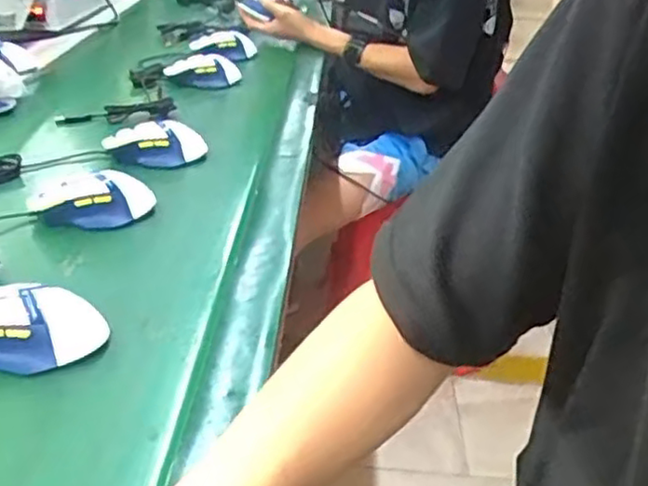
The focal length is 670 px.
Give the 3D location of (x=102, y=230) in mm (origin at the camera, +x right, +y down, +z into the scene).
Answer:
(-220, -12, 669)

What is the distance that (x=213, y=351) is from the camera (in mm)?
518

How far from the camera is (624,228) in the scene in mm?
285

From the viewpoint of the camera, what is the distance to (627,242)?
285 millimetres

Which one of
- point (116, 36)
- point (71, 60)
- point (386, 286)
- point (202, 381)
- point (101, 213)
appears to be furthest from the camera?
point (116, 36)

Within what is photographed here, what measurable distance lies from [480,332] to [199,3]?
1.307m

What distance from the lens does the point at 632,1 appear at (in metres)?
0.248

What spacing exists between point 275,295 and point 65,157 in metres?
0.374

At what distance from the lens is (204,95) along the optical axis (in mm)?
1042

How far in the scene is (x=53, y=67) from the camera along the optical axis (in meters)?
1.125

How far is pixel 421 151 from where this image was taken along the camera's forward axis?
131.4 cm

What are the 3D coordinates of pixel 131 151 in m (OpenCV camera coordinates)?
(-0.225, -0.107, 0.790)

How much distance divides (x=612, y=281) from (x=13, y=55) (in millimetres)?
993

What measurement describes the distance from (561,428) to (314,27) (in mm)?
1061

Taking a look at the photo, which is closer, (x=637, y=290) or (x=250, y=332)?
(x=637, y=290)

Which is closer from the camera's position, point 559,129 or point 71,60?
point 559,129

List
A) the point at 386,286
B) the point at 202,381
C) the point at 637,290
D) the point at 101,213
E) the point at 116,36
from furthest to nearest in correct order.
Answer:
the point at 116,36, the point at 101,213, the point at 202,381, the point at 386,286, the point at 637,290

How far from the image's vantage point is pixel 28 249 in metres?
0.628

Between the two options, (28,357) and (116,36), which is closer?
(28,357)

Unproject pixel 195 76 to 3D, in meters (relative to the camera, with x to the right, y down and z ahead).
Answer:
(-0.200, -0.259, 1.051)

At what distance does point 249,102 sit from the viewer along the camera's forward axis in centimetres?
108.4

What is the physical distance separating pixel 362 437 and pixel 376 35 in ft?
3.350

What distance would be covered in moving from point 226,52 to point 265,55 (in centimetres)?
9.8
